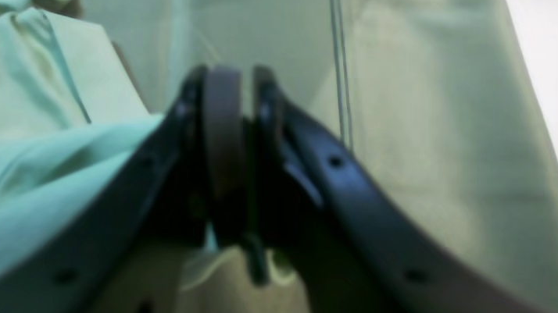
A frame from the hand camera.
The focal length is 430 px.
Q1. How far away from the viewer does pixel [363, 311] sit?
A1. 0.067 m

Q2. Give me the direct distance from pixel [328, 241] to pixel [447, 238].
A2. 0.263 m

Q3. Distance of pixel [156, 41] from the lens?
A3. 0.306 m

